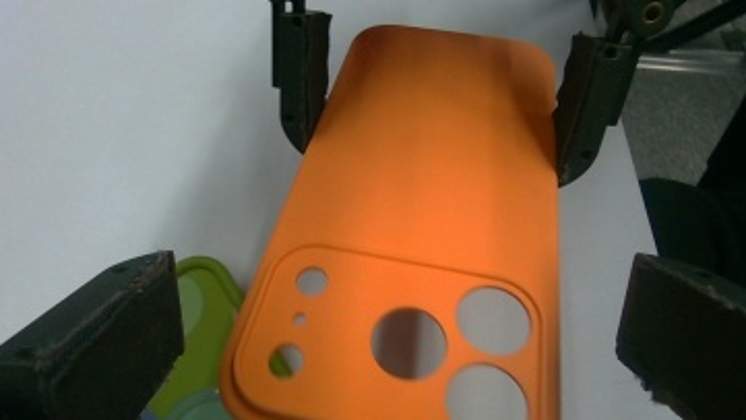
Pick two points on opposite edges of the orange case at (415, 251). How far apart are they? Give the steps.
True size ≈ 7.5 cm
Endpoints: (275, 228), (556, 275)
Size in the image = √((556 − 275)² + (275 − 228)²) = 285 px
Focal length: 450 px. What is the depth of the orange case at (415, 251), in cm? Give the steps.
Depth = focal length × true size ÷ size in the image = 450 × 7.5 ÷ 285 = 11.8 cm
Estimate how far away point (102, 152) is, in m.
0.246
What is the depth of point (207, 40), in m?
0.295
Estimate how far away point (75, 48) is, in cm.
29.1
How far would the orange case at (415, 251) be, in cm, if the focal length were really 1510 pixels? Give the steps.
Depth = focal length × true size ÷ size in the image = 1510 × 7.5 ÷ 285 = 39.7 cm
